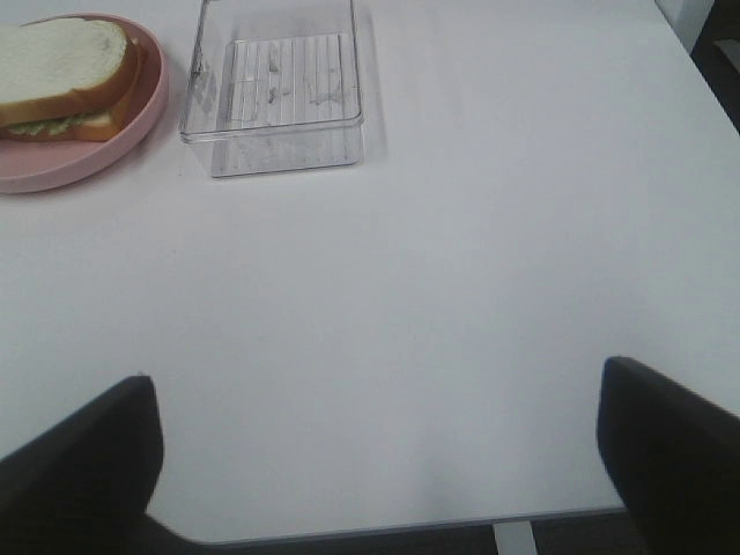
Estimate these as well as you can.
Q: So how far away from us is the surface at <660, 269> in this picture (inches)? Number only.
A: 14.8
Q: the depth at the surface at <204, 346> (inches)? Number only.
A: 14.5
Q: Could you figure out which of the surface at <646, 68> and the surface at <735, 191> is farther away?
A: surface at <646, 68>
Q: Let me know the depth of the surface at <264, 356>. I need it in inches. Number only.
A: 14.3
